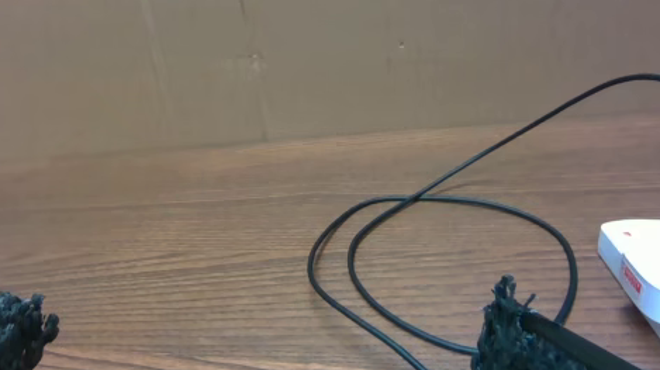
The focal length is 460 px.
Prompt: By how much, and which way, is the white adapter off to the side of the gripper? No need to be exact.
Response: Right by 239 mm

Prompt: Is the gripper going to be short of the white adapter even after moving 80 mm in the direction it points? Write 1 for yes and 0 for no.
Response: 1

